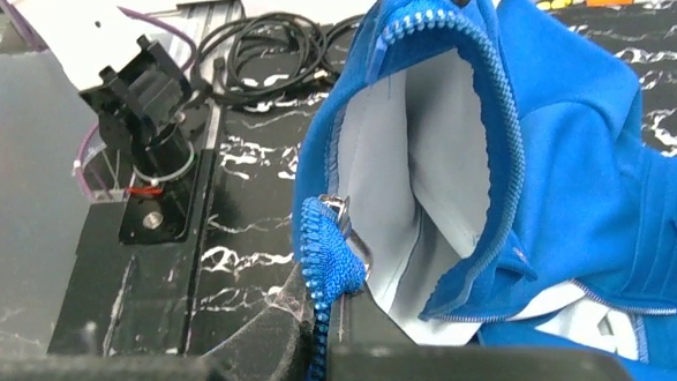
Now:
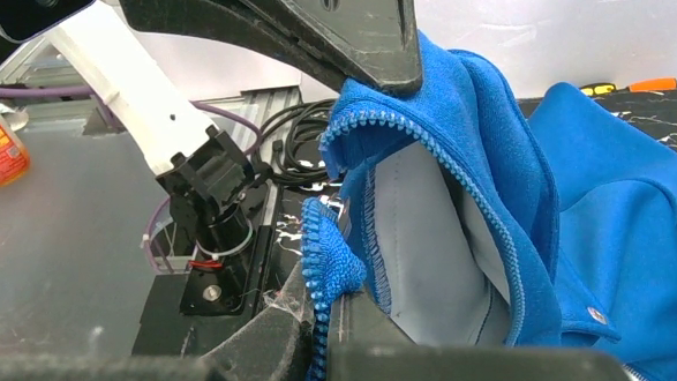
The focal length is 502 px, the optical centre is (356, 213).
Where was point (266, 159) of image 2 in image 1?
[208, 78]
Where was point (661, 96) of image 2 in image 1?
[617, 10]
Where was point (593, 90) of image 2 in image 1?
[550, 4]
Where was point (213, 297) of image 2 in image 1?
[155, 224]
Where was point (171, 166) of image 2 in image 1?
[99, 82]
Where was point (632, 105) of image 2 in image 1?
[589, 20]
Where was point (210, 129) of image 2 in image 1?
[142, 40]
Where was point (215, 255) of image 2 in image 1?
[154, 181]
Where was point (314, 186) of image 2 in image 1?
[259, 106]
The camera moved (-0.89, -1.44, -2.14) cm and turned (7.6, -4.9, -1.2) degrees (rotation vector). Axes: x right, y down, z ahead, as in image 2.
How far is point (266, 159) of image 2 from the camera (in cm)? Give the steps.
Same point in image 1: (208, 78)
Lens distortion: small
With the camera's turn undone = (208, 78) rotated by (-7.6, 4.9, 1.2) degrees = (259, 147)
Parallax in y = 147 - 159 = -12 px
Pixels from centre = 147 - 213 = -66 px
Depth = (focal length × move down - pixels from centre × move ahead) / parallax = (502 × (-1.44) - (-66) × (-2.14)) / (-12) = (-722.88 - 141.24) / (-12) = -864.12 / (-12) = 72.0 cm
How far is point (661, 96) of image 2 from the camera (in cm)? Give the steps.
Same point in image 1: (617, 10)
Lens distortion: small
With the camera's turn undone = (617, 10) rotated by (-7.6, 4.9, 1.2) degrees = (665, 82)
Parallax in y = 82 - 96 = -14 px
Pixels from centre = 82 - 213 = -131 px
Depth = (focal length × move down - pixels from centre × move ahead) / parallax = (502 × (-1.44) - (-131) × (-2.14)) / (-14) = (-722.88 - 280.34) / (-14) = -1003.22 / (-14) = 71.7 cm
